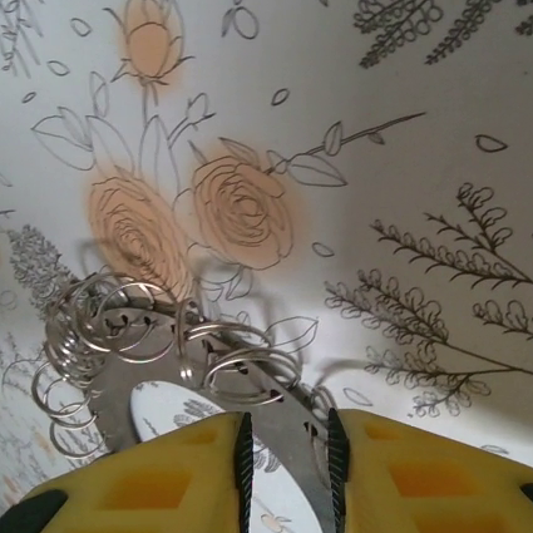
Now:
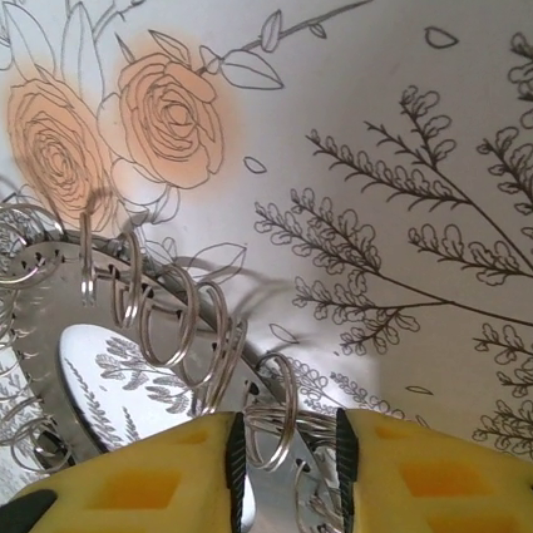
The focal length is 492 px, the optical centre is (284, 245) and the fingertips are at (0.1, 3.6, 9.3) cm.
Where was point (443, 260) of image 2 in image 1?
[508, 331]
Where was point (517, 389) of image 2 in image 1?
out of view
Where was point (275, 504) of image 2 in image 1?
out of view
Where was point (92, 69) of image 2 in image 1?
[167, 169]
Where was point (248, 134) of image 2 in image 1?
[316, 224]
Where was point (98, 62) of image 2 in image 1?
[173, 163]
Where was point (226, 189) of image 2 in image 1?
[296, 270]
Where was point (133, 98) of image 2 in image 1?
[206, 193]
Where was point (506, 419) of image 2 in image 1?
out of view
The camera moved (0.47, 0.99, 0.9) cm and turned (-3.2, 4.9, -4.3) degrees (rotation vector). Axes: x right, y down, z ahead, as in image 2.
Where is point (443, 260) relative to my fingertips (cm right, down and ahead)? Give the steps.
Match in image 1: (508, 331)
Lens distortion: small
Without the rotation = (508, 331) rotated by (3.2, -4.9, 4.3) degrees = (452, 315)
Disparity in y = 315 − 260 = 55 px
Pixels from centre = 315 − 245 = 70 px
Depth = (focal length × move down − pixels from centre × move ahead) ÷ disparity = (492 × 0.99 − 70 × 0.9) ÷ 55 = (487.08 − 63) ÷ 55 = 424.08 ÷ 55 = 7.7 cm
Right of the camera = (x − centre x) × depth ÷ focal length = (443 − 284) × 7.7 ÷ 492 = 2.5 cm
Down from the camera = (y − centre y) × depth ÷ focal length = (260 − 245) × 7.7 ÷ 492 = 0.2 cm
Offset = (right, down, depth) − fingertips = (2.5, 0.2, 7.7) − (0.1, 3.6, 9.3) = (2.4, -3.4, -1.6) cm
If I closed now, would that point be between the fingertips? no
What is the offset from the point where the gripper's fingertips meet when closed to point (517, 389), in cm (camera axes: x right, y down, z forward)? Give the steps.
Match in image 1: out of view, so can't triangulate
Estimated depth ≈ 7.9 cm
Right of the camera = (x − centre x) × depth ÷ focal length = (517 − 284) × 7.9 ÷ 492 = 3.7 cm
Down from the camera = (y − centre y) × depth ÷ focal length = (389 − 245) × 7.9 ÷ 492 = 2.3 cm
Offset = (right, down, depth) − fingertips = (3.7, 2.3, 7.9) − (0.1, 3.6, 9.3) = (3.6, -1.3, -1.4) cm
If I closed now, would that point be between the fingertips? maybe
